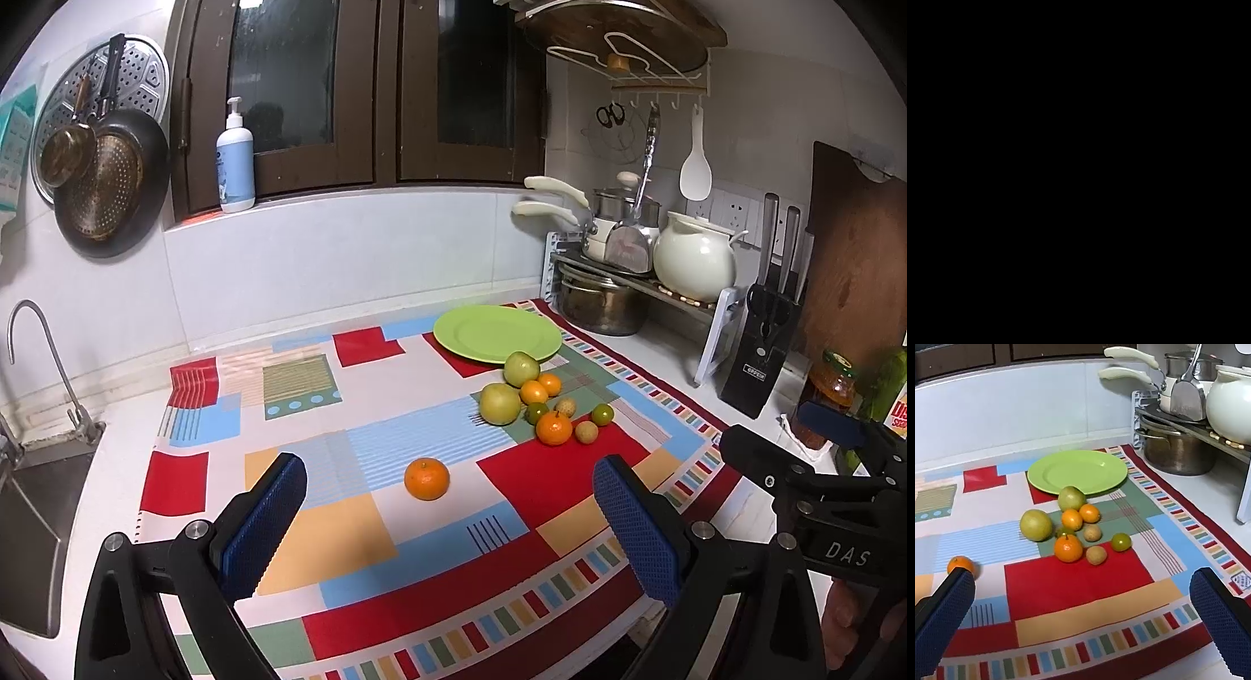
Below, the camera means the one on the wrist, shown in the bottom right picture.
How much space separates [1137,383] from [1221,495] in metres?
0.375

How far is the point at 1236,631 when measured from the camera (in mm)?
68

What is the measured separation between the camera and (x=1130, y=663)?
0.237 m

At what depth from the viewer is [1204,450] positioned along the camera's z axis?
1.760ft

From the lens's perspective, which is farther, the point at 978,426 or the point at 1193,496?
the point at 978,426

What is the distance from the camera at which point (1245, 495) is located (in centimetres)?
37.0

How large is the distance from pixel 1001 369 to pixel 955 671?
59.7 cm

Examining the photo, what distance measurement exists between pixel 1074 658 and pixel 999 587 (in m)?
0.143

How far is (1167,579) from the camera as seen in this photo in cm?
33.1

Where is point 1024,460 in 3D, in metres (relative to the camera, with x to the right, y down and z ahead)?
(-0.146, -0.128, 0.638)

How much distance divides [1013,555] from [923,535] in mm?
195

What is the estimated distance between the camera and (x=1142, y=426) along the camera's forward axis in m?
0.598

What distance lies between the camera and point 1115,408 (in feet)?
2.170

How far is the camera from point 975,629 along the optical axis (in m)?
0.272

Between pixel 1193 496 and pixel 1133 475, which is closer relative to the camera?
pixel 1193 496

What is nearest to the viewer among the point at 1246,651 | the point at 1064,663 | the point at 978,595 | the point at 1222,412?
the point at 1246,651

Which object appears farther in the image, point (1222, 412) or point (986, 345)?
point (986, 345)

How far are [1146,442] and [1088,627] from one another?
467mm

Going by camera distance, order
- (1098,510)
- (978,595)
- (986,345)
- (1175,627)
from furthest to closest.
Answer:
(986,345) → (1098,510) → (978,595) → (1175,627)

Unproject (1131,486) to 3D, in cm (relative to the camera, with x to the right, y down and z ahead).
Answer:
(10.2, -5.4, 54.3)

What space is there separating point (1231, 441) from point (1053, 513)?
13.70 inches

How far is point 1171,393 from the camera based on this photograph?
0.499m

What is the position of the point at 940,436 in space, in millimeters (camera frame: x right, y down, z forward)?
(-348, -178, 550)
